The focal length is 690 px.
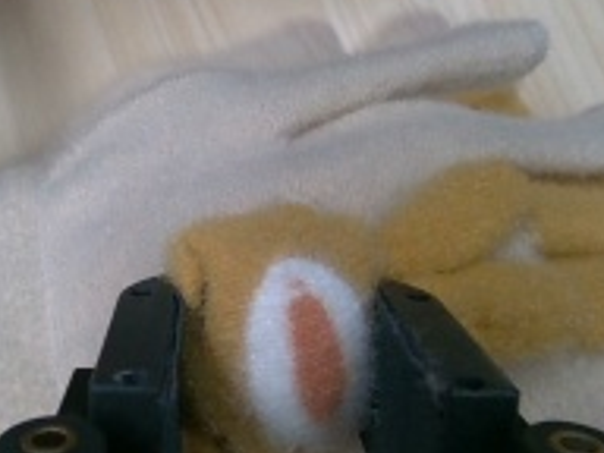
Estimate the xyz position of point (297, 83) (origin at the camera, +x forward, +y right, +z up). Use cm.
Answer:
(12.1, -0.1, 2.4)

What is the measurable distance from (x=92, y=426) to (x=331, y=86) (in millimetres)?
74

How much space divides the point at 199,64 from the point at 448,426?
18.6cm

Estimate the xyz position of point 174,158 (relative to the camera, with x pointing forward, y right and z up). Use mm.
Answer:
(118, -22, 12)

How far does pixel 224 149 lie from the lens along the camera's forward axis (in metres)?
0.115

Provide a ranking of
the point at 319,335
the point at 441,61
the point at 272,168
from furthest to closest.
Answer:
the point at 441,61 > the point at 272,168 > the point at 319,335

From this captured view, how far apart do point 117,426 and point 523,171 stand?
3.00 inches

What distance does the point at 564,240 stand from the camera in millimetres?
109

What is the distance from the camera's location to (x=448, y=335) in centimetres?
8.0

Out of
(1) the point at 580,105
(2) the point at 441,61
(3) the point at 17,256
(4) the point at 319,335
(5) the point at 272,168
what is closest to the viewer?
(4) the point at 319,335

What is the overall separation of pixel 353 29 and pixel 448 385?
19.5 centimetres

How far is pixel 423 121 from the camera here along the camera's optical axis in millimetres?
116

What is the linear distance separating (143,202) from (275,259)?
40 millimetres

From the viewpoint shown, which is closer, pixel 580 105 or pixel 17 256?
pixel 17 256

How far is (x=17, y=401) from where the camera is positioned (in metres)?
0.170

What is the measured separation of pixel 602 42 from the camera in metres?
0.263

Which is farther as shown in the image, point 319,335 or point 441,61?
point 441,61

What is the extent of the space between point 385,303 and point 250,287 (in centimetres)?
1.7

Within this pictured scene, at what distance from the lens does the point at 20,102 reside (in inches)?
8.57

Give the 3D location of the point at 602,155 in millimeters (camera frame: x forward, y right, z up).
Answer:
(128, 51, 12)

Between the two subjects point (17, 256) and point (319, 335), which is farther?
point (17, 256)

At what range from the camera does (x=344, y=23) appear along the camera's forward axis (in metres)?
0.247

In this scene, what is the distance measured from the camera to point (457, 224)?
0.102m
